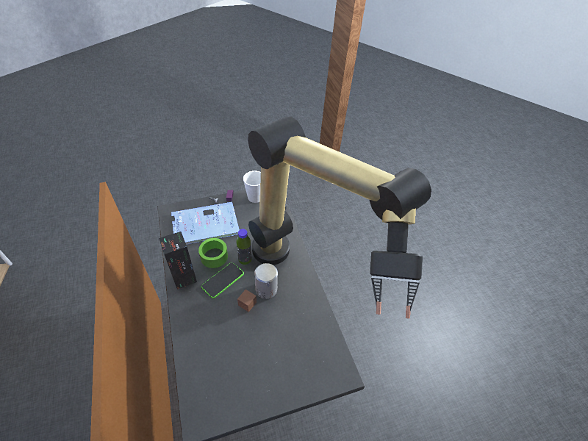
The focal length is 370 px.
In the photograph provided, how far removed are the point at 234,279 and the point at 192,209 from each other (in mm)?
376

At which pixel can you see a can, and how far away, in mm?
(266, 281), 1147 mm

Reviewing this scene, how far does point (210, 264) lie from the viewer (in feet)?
4.206

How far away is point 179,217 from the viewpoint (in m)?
1.430

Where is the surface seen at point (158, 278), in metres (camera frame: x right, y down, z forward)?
(-0.782, 0.333, 2.112)

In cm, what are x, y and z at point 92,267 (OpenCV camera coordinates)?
(-117.3, 27.7, 213.7)

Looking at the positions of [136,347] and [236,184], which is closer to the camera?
[136,347]

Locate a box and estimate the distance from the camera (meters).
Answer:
(178, 259), 1.132 meters

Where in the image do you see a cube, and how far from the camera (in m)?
[247,300], 1.174 m

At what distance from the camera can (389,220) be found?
0.905 m

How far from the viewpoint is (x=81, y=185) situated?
101.49 inches

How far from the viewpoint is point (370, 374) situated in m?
1.807

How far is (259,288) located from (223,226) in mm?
343

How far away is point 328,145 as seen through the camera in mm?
2633

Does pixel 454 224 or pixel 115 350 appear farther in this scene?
pixel 454 224

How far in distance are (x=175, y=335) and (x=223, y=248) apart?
1.083 feet

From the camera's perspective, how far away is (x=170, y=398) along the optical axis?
66.61 inches

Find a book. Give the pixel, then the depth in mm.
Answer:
[206, 223], 1416 mm

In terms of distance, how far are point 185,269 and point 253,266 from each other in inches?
9.64

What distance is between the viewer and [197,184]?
2.642 meters

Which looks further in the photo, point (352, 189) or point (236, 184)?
point (236, 184)
